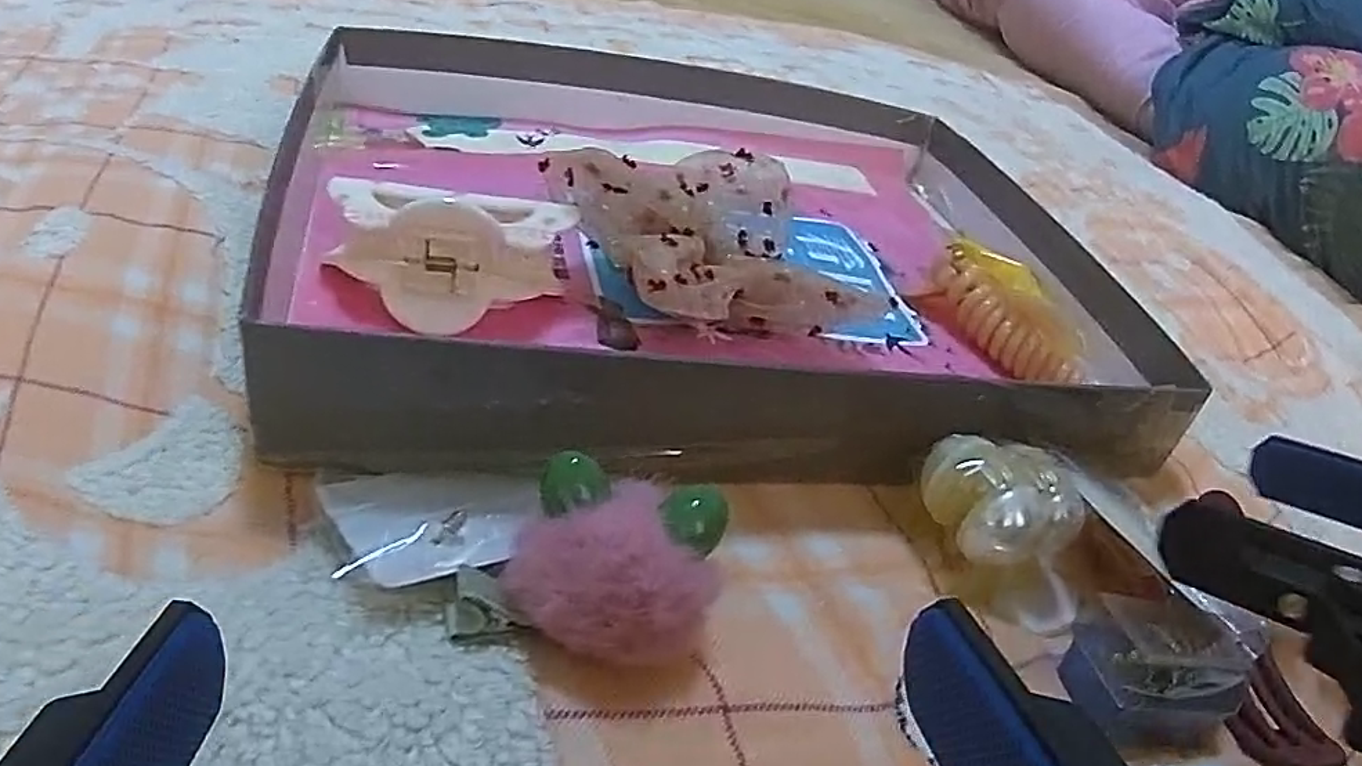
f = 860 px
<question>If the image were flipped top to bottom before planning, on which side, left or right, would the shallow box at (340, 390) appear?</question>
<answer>Left</answer>
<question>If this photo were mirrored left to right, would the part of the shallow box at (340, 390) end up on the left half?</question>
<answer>No</answer>
